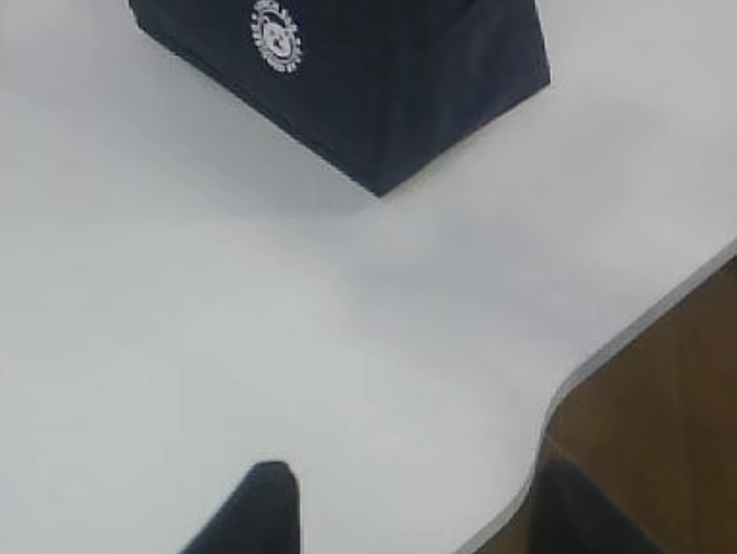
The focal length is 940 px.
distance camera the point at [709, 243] 42 cm.
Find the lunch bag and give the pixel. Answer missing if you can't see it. [339, 4]
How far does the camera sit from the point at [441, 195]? 46 cm.
